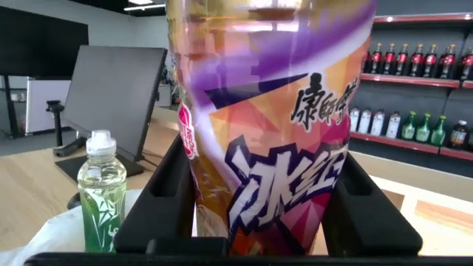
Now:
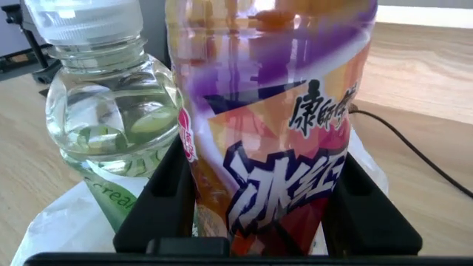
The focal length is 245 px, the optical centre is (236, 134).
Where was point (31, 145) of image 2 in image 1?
[41, 195]
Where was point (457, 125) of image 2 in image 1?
hidden
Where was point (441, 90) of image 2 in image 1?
hidden
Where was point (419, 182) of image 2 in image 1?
hidden
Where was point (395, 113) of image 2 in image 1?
hidden
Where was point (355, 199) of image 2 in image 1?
on the gripper
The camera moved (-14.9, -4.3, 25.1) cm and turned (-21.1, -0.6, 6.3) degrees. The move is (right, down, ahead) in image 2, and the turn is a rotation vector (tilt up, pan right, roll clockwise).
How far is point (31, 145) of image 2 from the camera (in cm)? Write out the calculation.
Same point in image 1: (41, 195)
Lens distortion: small
Corrected for the turn = (41, 195) rotated by (21.1, 0.6, -6.3) degrees = (55, 123)
Shift in x = 55 - 31 = 24 px
Pixels from centre = 55 - 236 = -181 px
Depth = (focal length * move right - pixels from centre * move ahead) / shift = (245 * (-14.9) - (-181) * 25.1) / 24 = (-3650.5 - (-4543.1)) / 24 = 892.6 / 24 = 37.2 cm
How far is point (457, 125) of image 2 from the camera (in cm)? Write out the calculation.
Same point in image 1: hidden, so can't triangulate
Depth by eye: about 37.9 cm
